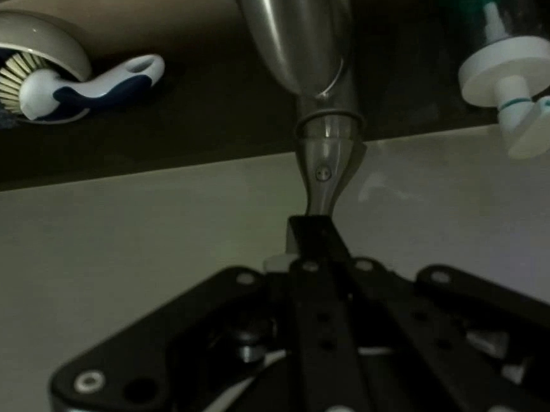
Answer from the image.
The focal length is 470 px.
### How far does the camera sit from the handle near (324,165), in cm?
I'd estimate 30.9cm.

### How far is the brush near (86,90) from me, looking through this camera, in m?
Roughly 0.417m from the viewpoint.

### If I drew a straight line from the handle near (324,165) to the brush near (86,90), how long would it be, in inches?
About 9.7in, straight-line.

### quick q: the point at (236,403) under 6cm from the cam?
Nope

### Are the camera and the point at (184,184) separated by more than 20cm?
Yep

